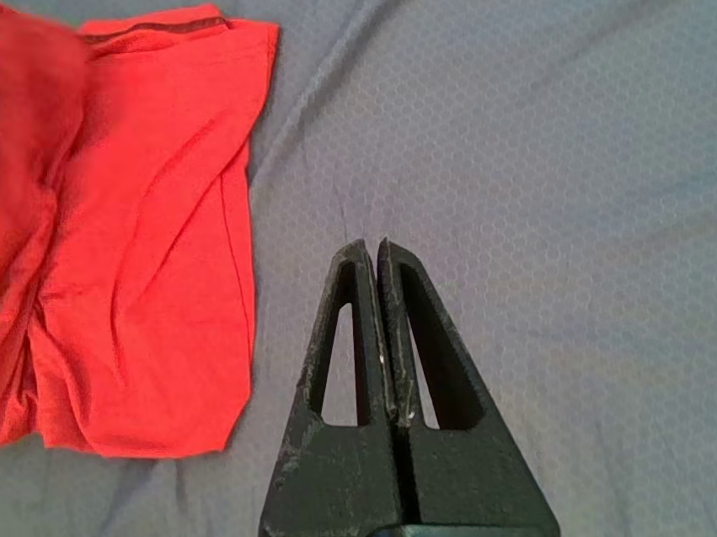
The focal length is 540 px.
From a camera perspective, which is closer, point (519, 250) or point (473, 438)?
point (473, 438)

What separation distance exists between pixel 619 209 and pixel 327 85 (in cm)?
18.0

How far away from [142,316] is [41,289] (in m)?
0.084

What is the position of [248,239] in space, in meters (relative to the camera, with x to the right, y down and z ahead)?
(-0.069, -0.018, 0.331)

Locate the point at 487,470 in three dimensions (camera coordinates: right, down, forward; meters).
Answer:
(0.018, 0.029, 0.079)

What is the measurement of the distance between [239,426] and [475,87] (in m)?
0.241

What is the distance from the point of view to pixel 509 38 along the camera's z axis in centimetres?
30.4

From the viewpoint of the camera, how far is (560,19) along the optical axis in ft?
0.978

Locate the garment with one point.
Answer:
(149,236)

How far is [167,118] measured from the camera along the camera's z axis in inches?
13.88

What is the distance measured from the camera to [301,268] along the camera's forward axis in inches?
12.64

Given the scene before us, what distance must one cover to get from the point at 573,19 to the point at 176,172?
0.828 feet

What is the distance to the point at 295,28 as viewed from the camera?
1.156 feet

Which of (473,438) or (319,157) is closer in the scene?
(473,438)

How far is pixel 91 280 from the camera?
1.134ft

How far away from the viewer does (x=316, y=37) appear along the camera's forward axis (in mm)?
345

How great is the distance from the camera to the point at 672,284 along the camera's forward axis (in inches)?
10.74
